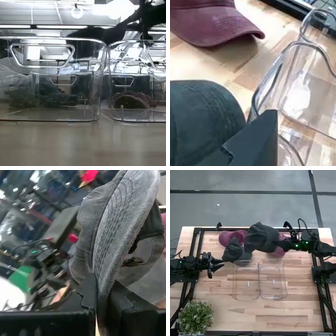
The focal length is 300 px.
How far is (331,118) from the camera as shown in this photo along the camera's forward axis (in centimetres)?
41.8

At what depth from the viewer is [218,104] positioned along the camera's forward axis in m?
0.299

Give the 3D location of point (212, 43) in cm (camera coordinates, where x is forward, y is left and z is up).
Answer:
(46.3, 5.8, 5.9)

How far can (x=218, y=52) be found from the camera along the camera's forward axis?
47.2cm

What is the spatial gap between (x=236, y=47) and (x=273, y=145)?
424 mm

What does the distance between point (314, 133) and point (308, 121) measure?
26 millimetres

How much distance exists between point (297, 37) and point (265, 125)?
55.2 cm

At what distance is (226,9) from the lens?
50.3 centimetres

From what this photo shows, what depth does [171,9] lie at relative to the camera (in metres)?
0.495

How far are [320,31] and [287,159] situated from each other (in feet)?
1.574

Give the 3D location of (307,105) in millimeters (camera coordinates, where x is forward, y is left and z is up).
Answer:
(429, -79, -32)

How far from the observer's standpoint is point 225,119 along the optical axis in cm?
29.2

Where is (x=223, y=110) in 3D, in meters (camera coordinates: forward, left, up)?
(0.299, 0.026, -0.026)

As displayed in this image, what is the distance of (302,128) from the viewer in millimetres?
378

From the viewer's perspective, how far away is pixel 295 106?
0.416 m

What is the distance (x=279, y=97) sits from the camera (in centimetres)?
42.2

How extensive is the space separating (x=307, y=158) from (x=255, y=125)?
259 mm
